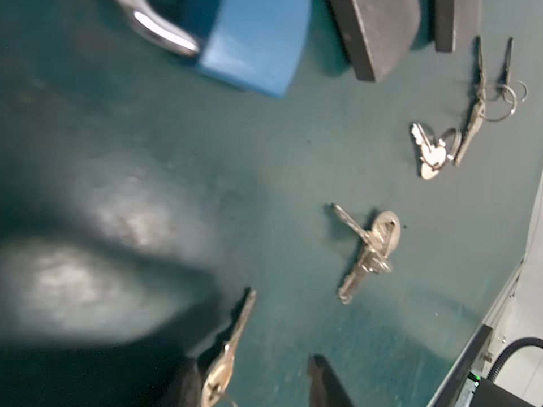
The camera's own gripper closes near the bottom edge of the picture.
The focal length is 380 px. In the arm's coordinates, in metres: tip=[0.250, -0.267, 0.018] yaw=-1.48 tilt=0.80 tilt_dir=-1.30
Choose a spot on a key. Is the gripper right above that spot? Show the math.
Key: at (221, 368)
Going straight down, the gripper lands at: (217, 359)
Offset right in the picture ≈ 0.002 m
Offset up in the picture ≈ -0.003 m
Picture right, in the arm's axes = (cos(yaw), sin(yaw)) = (cos(-1.48), sin(-1.48)) = (0.091, -0.996)
Picture up, in the arm's axes = (-sin(yaw), cos(yaw)) = (0.996, 0.091)
Move = offset right × picture right + offset up × picture up = 0.002 × (0.091, -0.996) + (-0.003) × (0.996, 0.091) = (-0.003, -0.002) m
Target = tip + move = (0.250, -0.267) + (-0.003, -0.002) = (0.247, -0.269) m
Length of the move = √((-0.003)² + (-0.002)²) = 0.004 m
Lined up (within 0.02 m)? 0.004 < 0.02, so yes
